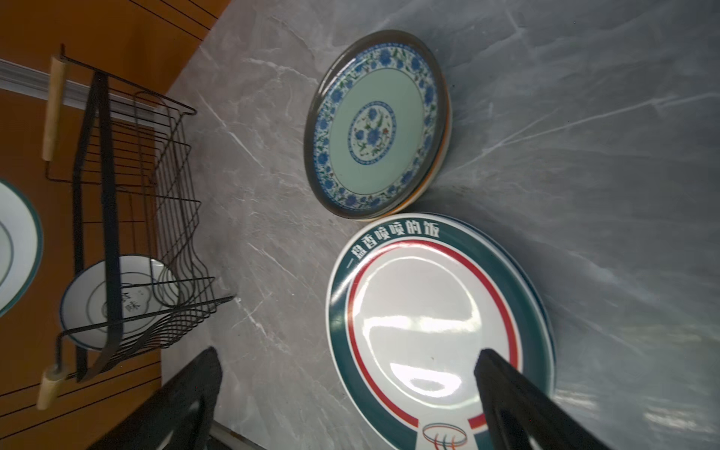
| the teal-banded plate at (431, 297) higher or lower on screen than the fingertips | higher |
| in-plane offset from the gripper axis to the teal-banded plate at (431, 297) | 6 cm right, then 5 cm down |
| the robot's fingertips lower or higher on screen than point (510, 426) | higher |
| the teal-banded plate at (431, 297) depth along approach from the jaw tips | 9 cm |
